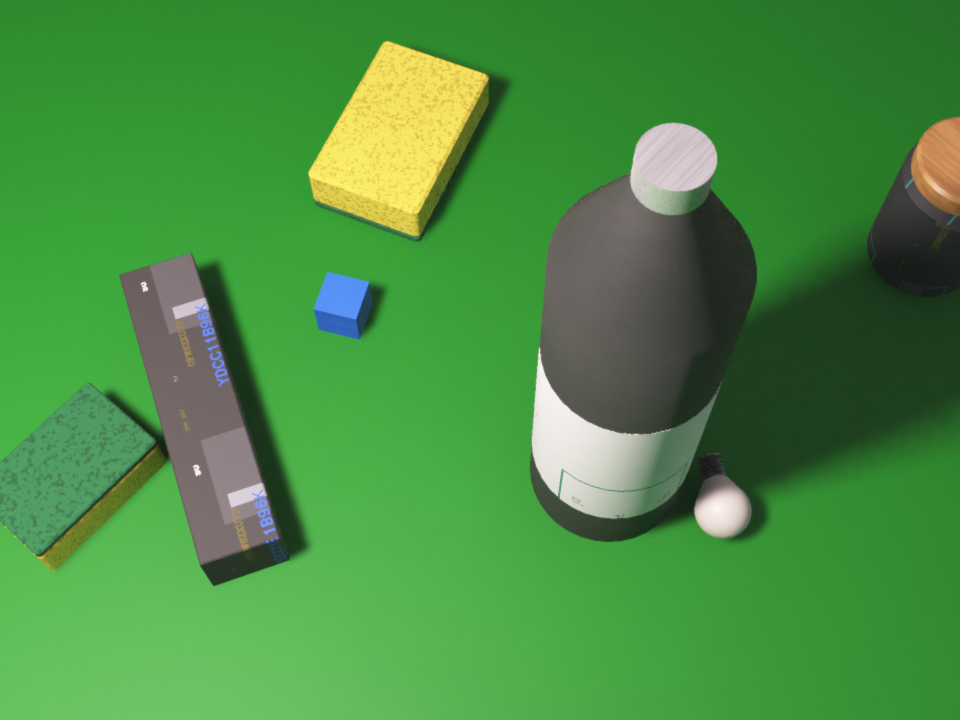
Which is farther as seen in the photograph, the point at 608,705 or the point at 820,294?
the point at 820,294

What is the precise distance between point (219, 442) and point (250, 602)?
0.090m

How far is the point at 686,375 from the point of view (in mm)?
549

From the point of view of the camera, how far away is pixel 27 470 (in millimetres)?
725

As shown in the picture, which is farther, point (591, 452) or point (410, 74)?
point (410, 74)

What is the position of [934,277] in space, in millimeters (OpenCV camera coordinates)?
(269, -49, 779)

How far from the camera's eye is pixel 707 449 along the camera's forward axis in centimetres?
76.3

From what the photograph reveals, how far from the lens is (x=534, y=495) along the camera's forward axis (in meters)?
0.751

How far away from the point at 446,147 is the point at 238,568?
286mm

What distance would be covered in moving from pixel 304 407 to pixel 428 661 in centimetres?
16.8

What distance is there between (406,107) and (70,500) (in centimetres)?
31.5

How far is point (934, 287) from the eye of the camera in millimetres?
789

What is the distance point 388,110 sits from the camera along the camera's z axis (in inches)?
32.55

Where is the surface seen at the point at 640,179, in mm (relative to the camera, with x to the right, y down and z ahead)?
(58, -66, 479)

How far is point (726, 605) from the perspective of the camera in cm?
72.3

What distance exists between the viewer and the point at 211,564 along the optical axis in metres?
0.697

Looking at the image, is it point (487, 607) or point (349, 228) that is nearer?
point (487, 607)
